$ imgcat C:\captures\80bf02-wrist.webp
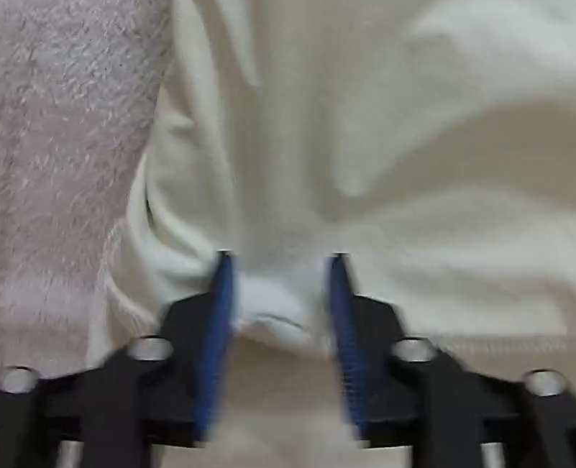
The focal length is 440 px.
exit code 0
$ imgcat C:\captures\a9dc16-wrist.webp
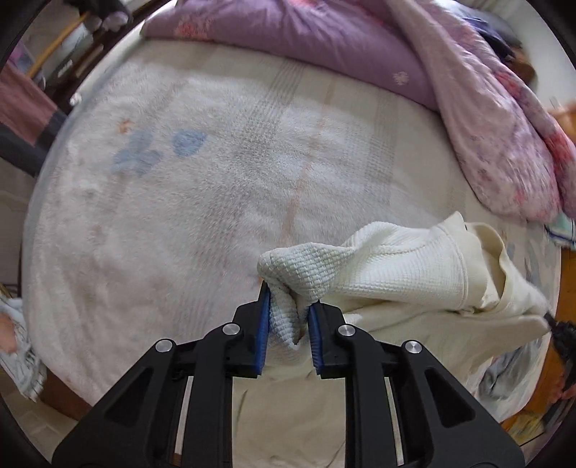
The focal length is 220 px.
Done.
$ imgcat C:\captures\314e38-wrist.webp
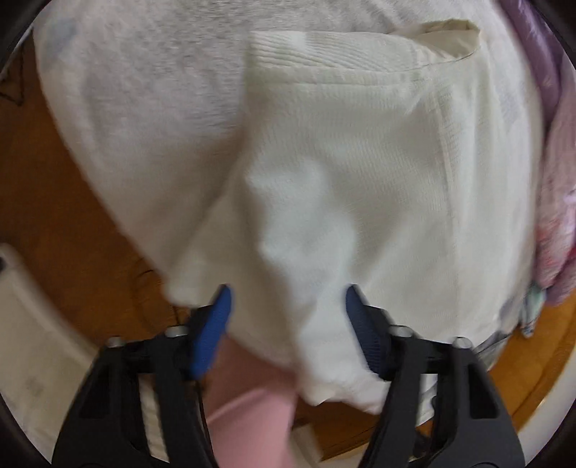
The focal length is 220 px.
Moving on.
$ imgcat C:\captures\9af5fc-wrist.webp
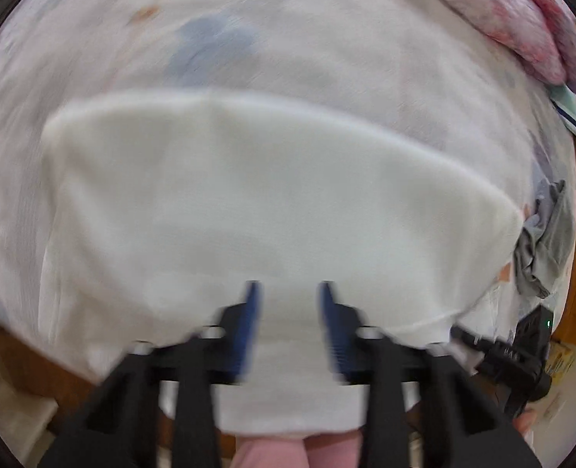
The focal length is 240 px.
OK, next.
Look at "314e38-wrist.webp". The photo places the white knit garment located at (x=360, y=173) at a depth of 5.3in.
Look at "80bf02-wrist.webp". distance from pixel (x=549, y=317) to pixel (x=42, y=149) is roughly 7.3in
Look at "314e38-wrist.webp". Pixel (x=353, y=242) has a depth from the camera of 6.1in.
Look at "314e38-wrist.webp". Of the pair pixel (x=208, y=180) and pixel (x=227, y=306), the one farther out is pixel (x=208, y=180).
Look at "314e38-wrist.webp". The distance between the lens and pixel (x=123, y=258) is 30.7in.
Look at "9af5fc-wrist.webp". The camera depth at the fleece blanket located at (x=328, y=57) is 6.7in.
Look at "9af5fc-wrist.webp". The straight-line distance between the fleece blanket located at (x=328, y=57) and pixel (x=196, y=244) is 7.9in.
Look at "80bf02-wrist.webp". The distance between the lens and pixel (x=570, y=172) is 5.1in.
